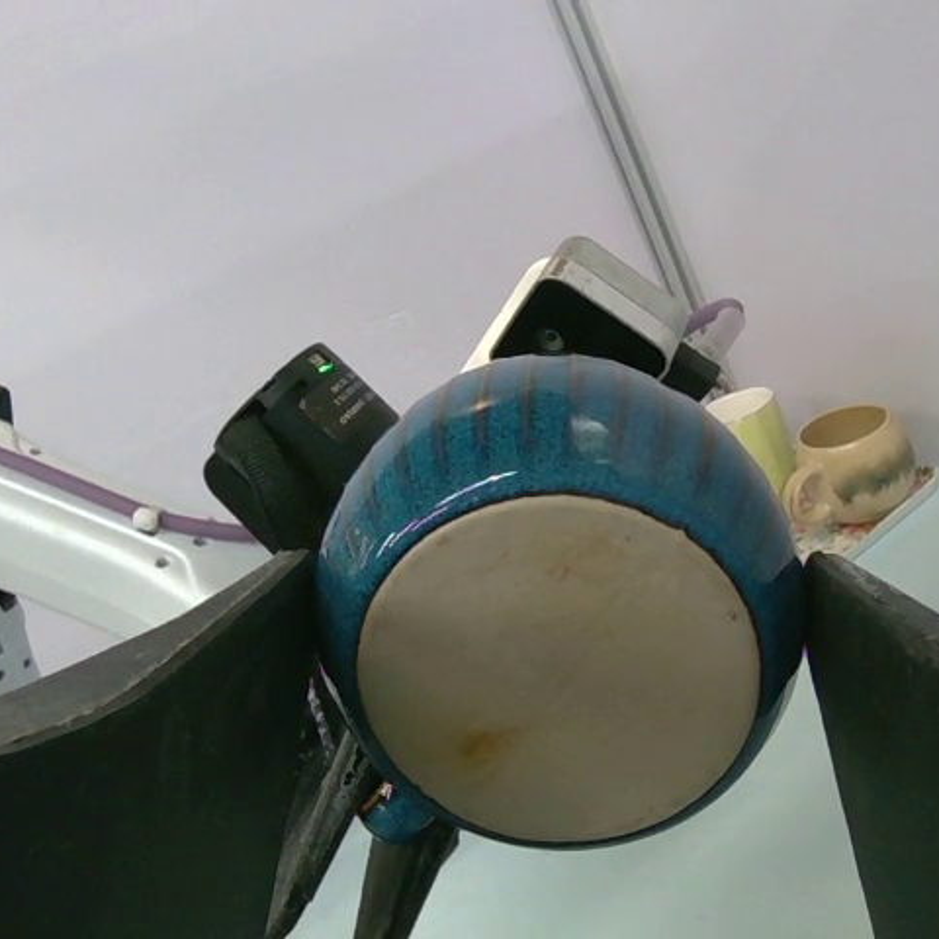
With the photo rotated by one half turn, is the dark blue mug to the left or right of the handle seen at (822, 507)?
Right

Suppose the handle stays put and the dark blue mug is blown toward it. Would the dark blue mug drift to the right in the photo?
Yes

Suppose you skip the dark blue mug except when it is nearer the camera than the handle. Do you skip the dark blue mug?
No

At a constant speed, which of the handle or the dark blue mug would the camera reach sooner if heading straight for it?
The dark blue mug

